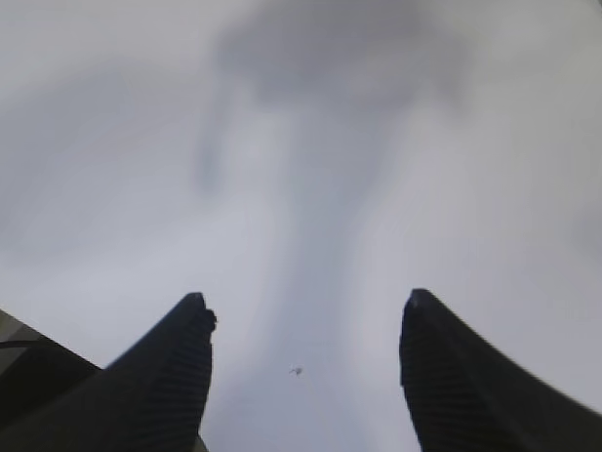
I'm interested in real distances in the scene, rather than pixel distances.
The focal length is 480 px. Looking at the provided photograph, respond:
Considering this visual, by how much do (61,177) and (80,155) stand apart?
21 mm

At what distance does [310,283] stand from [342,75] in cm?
14.8

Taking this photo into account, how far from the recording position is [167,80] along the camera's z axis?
0.340 metres

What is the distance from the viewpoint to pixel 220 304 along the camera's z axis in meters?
0.351

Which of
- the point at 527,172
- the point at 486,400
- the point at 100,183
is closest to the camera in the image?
the point at 486,400

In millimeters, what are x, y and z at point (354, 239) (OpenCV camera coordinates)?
(38, 10, 338)

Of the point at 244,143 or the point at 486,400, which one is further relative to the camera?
the point at 244,143

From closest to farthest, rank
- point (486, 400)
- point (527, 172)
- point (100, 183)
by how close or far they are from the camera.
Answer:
1. point (486, 400)
2. point (527, 172)
3. point (100, 183)

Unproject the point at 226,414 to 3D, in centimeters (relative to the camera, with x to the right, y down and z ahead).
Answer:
(-5.4, 13.7, 35.8)

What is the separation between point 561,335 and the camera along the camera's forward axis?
33.1 centimetres

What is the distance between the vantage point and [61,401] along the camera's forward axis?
2.91 inches

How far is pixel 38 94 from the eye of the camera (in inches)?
13.79

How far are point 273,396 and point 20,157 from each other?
25.5cm

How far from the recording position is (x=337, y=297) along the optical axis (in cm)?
34.3

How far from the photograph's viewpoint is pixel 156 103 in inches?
13.47

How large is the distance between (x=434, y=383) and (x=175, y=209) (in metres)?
0.281

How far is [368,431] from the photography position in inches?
13.74

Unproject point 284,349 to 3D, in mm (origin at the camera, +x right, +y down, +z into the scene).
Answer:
(-12, 89, 349)

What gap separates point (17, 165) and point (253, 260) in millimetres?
188

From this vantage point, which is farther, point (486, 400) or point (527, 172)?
point (527, 172)

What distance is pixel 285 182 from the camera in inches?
13.34

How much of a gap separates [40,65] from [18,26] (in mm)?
33

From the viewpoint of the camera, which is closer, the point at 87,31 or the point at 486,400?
the point at 486,400
